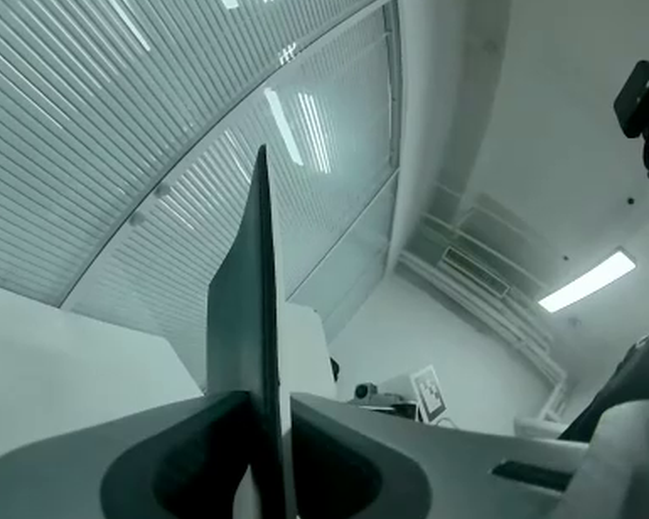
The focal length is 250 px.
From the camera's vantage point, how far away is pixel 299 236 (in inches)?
56.03

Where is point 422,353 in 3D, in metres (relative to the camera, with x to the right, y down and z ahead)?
(1.574, 1.433, 3.900)

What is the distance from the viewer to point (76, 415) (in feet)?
0.961

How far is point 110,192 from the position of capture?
1.615ft

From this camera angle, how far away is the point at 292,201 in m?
1.191

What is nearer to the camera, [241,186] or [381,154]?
[241,186]

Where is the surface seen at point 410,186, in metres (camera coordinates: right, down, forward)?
(0.827, -0.689, 2.426)

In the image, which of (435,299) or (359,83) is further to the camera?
(435,299)

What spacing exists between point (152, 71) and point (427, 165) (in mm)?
2608

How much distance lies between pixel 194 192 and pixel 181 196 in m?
0.048

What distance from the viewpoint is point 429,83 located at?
5.298 ft

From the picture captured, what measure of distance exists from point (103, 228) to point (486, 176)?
3.385 meters

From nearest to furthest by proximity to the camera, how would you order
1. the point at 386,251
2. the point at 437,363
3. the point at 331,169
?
1. the point at 331,169
2. the point at 386,251
3. the point at 437,363

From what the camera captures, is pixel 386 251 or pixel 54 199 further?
pixel 386 251

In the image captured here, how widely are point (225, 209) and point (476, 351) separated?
177.88 inches

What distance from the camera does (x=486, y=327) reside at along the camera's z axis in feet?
13.353

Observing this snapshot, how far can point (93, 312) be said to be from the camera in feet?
1.867

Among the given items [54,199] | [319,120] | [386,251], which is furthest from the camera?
[386,251]

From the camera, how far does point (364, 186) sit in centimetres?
175.4

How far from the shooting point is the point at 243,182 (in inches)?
34.53

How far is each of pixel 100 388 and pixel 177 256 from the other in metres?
0.506

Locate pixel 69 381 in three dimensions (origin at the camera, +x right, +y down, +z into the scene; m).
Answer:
(-0.523, 0.264, 0.330)

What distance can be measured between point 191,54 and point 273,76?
301 mm
